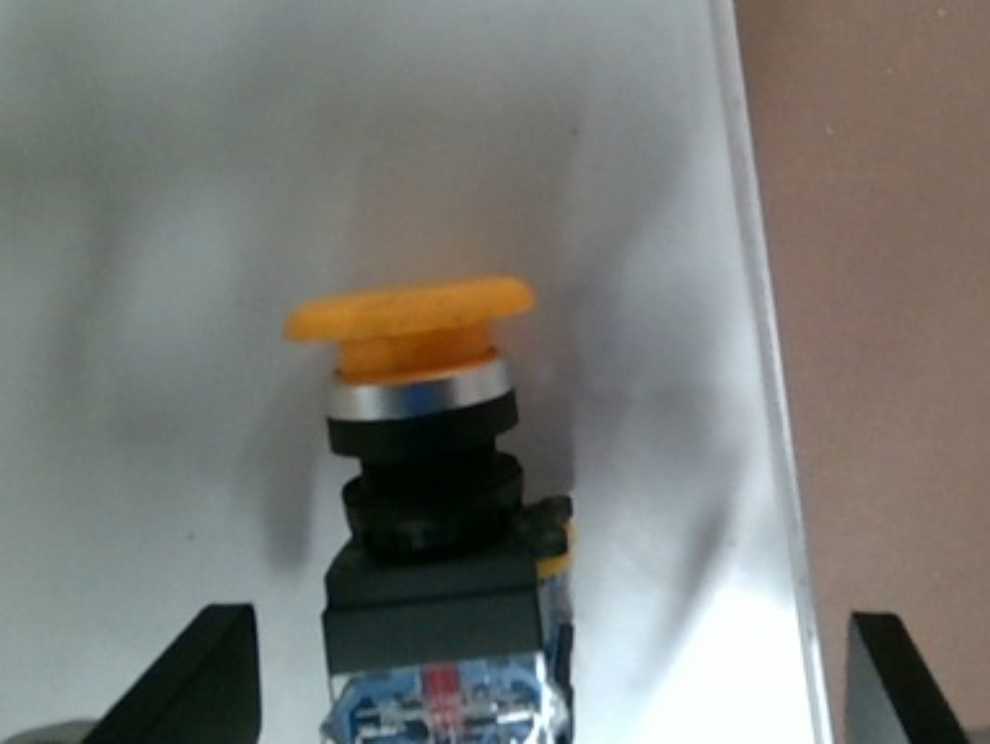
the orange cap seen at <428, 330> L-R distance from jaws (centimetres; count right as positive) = -2
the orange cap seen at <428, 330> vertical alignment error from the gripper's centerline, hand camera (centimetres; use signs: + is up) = 5
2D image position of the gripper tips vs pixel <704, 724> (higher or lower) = higher
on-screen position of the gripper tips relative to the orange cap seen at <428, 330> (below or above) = below
